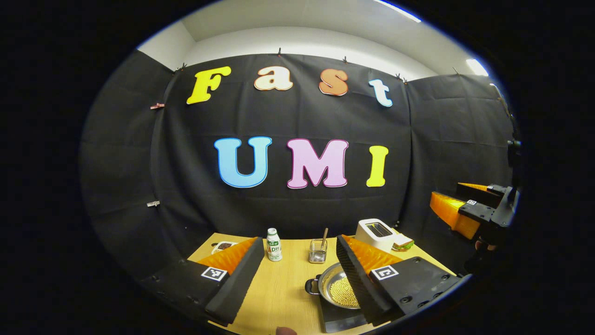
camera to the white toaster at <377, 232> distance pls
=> 0.523 m.
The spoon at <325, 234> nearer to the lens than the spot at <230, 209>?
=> Yep.
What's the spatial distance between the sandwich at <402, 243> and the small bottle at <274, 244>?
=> 0.607 m.
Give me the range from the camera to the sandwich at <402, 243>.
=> 0.496 m.
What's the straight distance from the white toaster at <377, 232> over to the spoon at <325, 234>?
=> 0.252 m.
